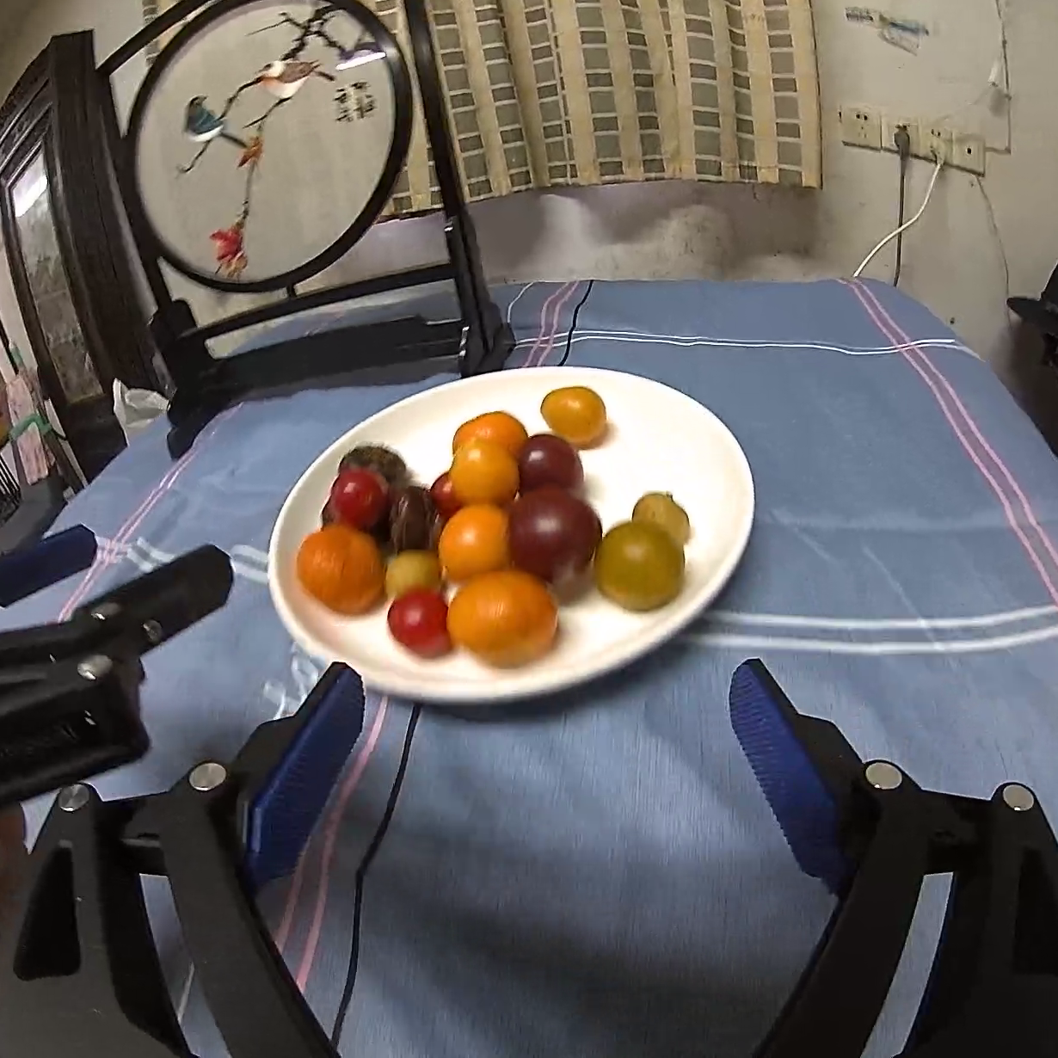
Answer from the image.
> Considering only the vertical axis of the image, is the white plate at pixel (662, 442) down or up from the orange fruit at pixel (504, 617)?
up
> right or left: where does the white plate at pixel (662, 442) have to go to get to the red tomato at pixel (418, 613)?
left
> The red tomato at pixel (418, 613) is the goal; which way does the white plate at pixel (662, 442) move relative to the camera: farther or closer?
closer
> Suppose the fingers open to 100 millimeters. Is the orange fruit at pixel (504, 617) too wide to slip between them? (Y/N)
N
> Consider the white plate at pixel (662, 442). Is the small orange at pixel (481, 470) to its right or its left in the image?
left
